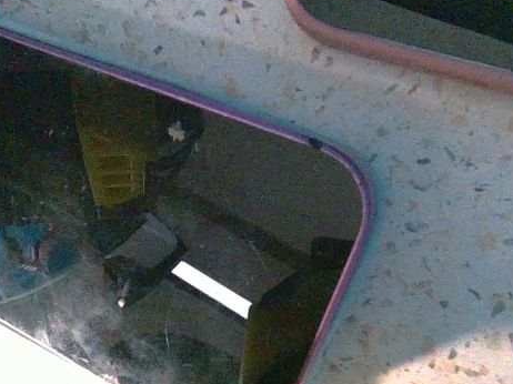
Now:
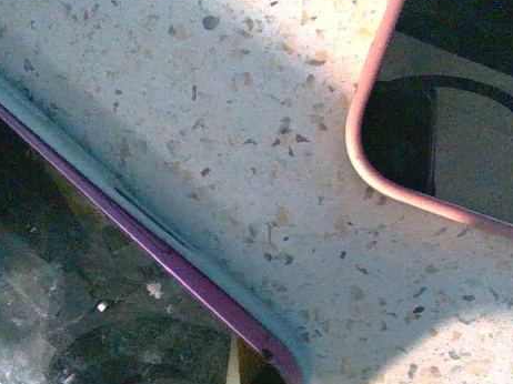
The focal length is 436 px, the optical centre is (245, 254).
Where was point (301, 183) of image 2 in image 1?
[248, 51]
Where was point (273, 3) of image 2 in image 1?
out of view
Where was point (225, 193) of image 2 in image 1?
[178, 70]
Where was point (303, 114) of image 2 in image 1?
out of view
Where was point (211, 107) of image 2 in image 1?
out of view
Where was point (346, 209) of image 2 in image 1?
[294, 74]
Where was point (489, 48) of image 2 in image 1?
out of view
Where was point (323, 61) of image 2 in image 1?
out of view
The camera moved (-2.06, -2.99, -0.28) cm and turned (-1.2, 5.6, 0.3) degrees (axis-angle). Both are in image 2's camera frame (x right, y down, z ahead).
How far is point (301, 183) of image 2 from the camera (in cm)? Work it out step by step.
Same point in image 1: (248, 51)
Lens distortion: small
Corrected for the turn = (248, 51) rotated by (1.2, -5.6, -0.3) degrees = (204, 39)
Disparity in y = 39 - 183 = -144 px
Pixels from centre = 39 - 254 = -215 px
Depth = (focal length · move down - pixels from centre · move ahead) / disparity = (436 · (-2.99) - (-215) · (-0.28)) / (-144) = (-1303.64 - 60.2) / (-144) = -1363.84 / (-144) = 9.5 cm
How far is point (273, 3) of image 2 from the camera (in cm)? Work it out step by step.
Same point in image 1: out of view, so can't triangulate
Estimated depth ≈ 8.7 cm
